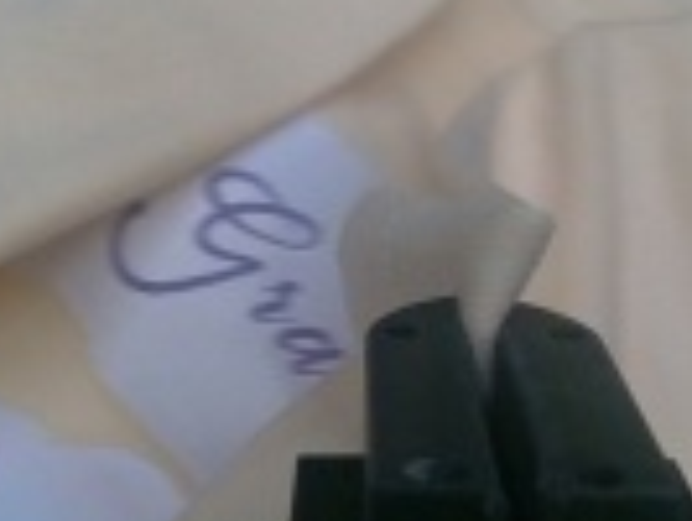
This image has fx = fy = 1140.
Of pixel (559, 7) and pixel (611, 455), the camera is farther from pixel (559, 7).
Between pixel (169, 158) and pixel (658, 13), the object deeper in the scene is pixel (658, 13).
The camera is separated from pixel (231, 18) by 18.4 centimetres.
